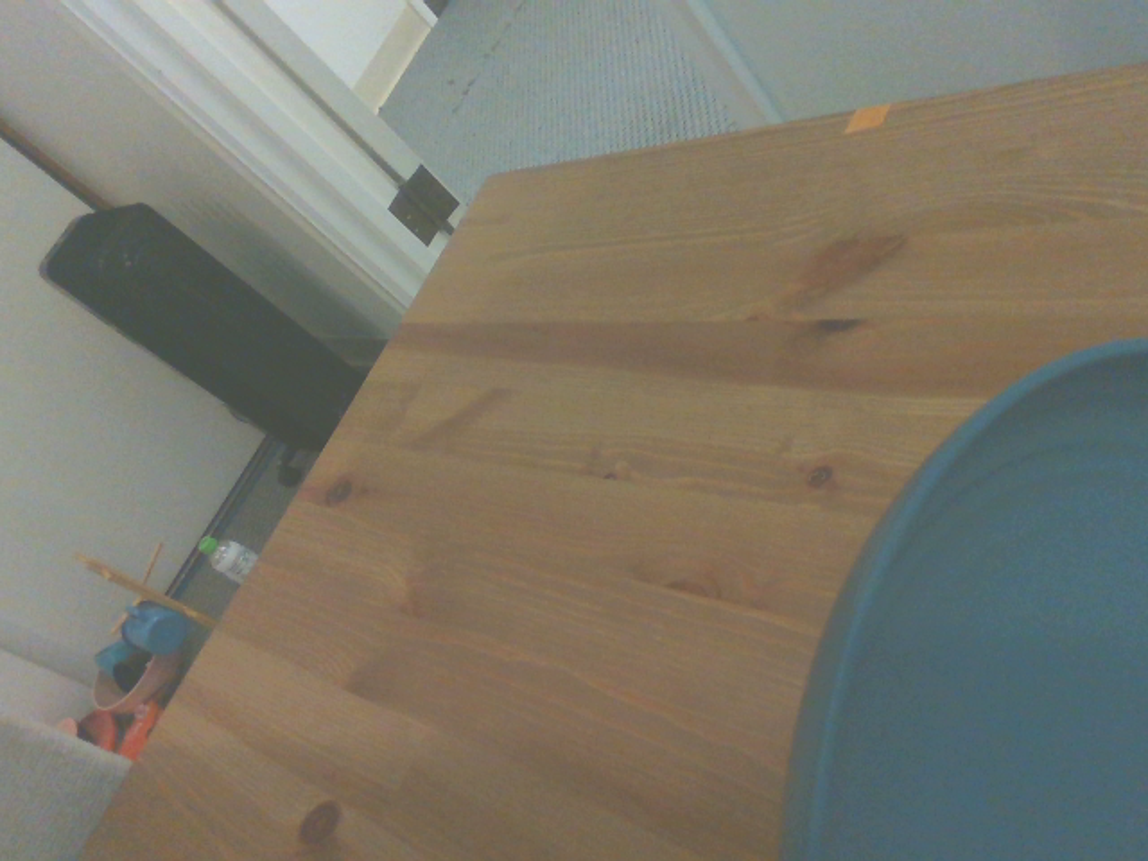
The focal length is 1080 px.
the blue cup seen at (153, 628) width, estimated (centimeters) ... 10.7
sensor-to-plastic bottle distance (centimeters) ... 212.2
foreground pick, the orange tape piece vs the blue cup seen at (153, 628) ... orange tape piece
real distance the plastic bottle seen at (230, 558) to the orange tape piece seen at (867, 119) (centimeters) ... 180.6
